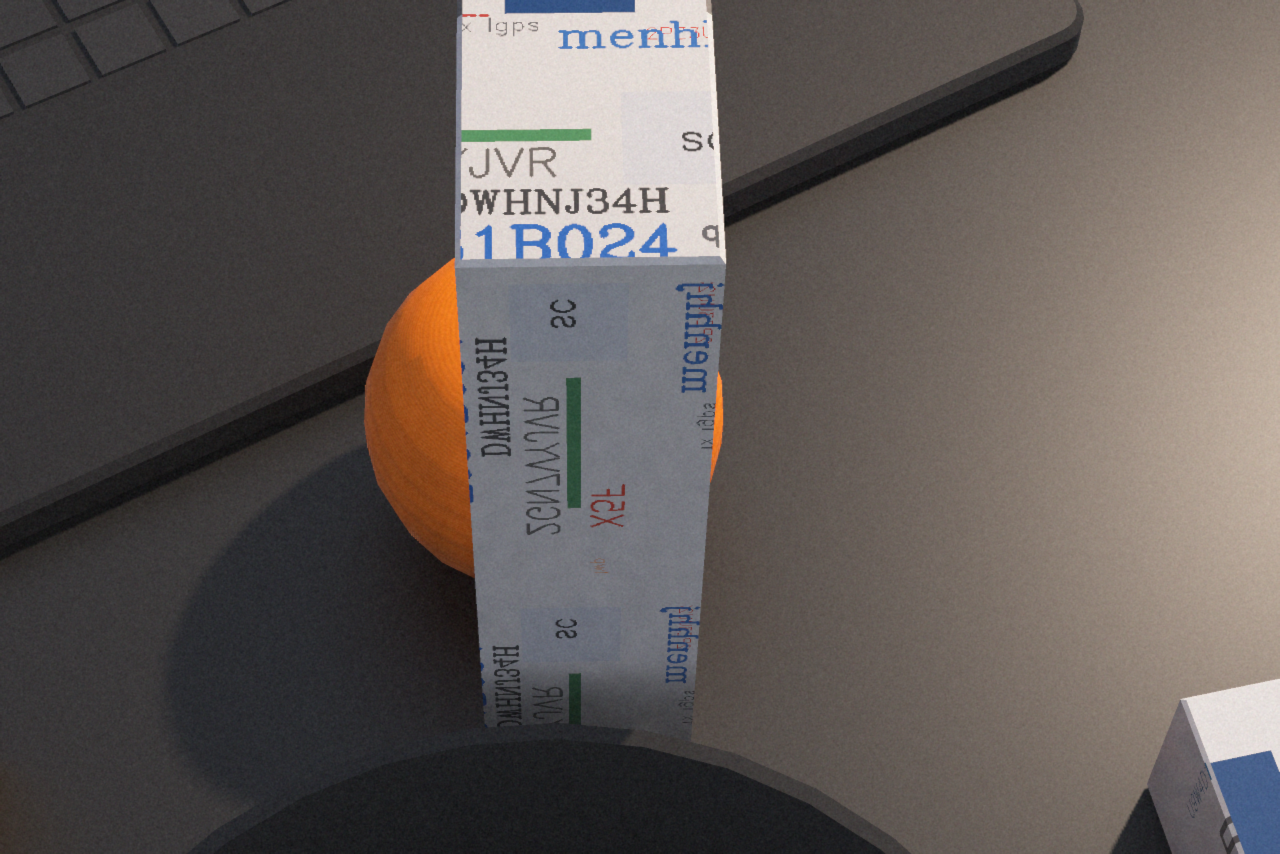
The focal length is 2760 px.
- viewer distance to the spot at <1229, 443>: 0.602 m.
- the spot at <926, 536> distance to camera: 0.588 m.
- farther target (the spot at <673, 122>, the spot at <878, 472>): The spot at <878, 472>.
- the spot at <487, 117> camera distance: 0.382 m.
